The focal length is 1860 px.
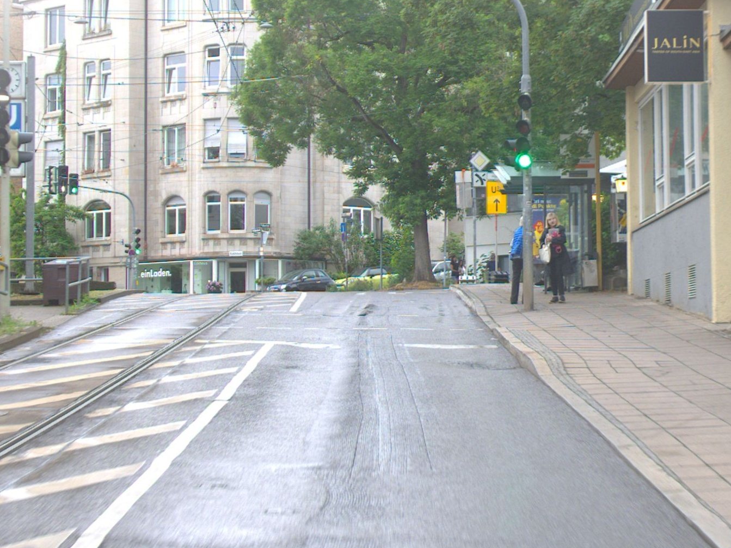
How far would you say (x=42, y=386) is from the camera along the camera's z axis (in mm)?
16857

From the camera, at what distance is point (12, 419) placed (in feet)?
46.1

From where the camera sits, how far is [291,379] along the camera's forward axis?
60.0 ft

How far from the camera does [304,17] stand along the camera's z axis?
69.5 metres

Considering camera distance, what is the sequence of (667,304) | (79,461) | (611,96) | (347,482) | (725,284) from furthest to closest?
1. (611,96)
2. (667,304)
3. (725,284)
4. (79,461)
5. (347,482)

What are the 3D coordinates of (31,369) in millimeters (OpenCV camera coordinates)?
(-3350, 949, 18824)

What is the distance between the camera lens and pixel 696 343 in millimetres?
22253

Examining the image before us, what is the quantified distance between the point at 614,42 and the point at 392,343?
12666 millimetres

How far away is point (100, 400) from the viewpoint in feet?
50.2

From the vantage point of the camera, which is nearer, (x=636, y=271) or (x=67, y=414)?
(x=67, y=414)

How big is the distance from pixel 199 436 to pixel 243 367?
6455mm

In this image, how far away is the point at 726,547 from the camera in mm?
8689

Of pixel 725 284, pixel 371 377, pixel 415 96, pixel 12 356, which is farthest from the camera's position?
pixel 415 96

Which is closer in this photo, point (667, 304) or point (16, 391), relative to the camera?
point (16, 391)

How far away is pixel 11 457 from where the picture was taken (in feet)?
37.6

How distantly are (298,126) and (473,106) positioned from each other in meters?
11.2

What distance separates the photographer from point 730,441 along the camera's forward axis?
12.5 metres

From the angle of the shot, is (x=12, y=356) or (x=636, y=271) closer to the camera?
(x=12, y=356)

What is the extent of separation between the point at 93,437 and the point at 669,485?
3992mm

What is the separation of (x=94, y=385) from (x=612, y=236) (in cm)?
2324

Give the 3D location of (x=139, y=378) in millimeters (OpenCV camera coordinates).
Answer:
(-2158, 991, 17879)

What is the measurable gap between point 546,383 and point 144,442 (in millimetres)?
6458

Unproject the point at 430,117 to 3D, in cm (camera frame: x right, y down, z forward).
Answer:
(250, -599, 7178)
